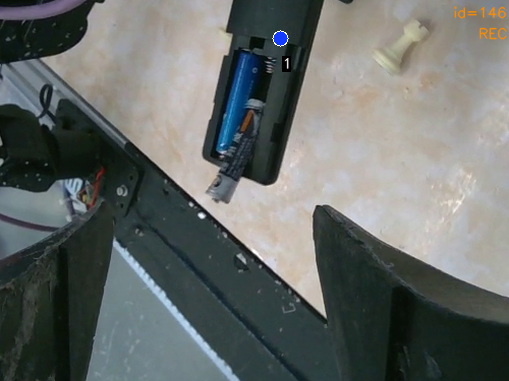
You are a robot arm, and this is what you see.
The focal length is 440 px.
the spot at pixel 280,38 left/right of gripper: Right.
